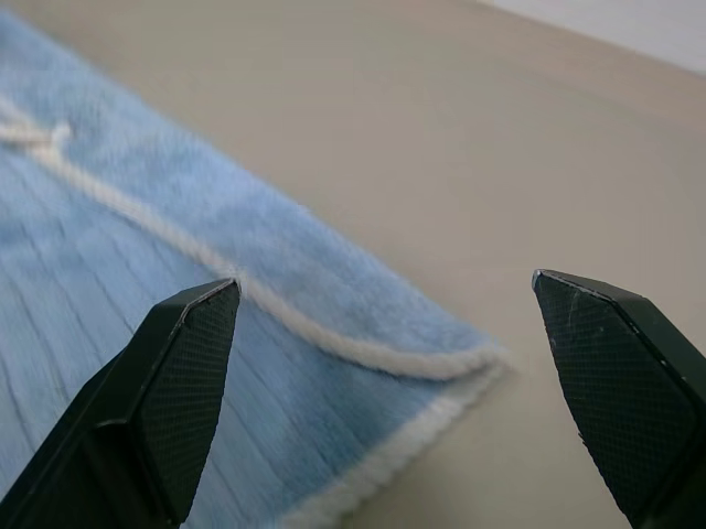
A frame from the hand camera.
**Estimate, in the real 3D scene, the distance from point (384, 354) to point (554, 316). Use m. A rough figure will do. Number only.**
0.06

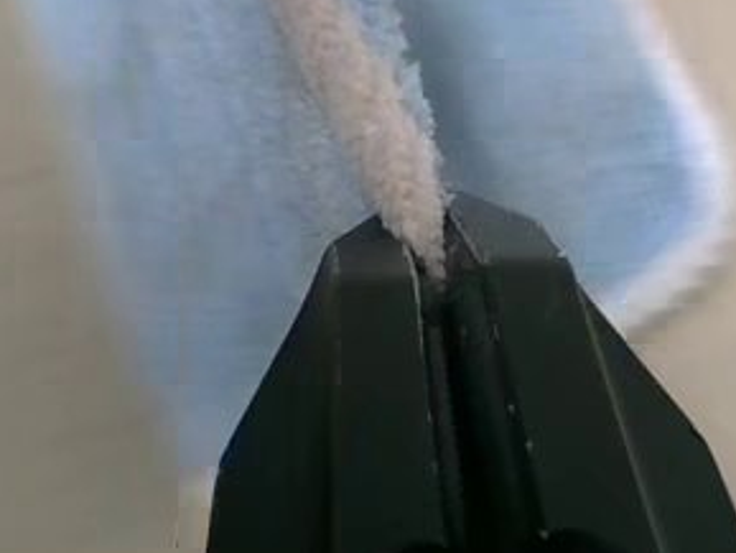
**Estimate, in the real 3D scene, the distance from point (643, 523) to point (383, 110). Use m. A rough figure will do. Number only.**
0.04

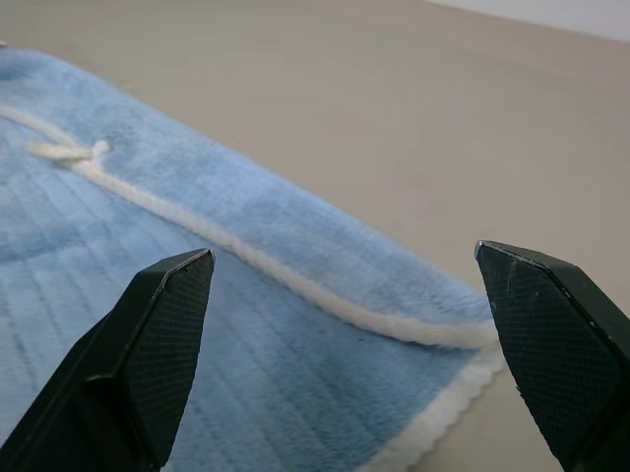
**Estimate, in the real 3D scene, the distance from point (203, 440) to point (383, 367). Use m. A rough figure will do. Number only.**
0.06

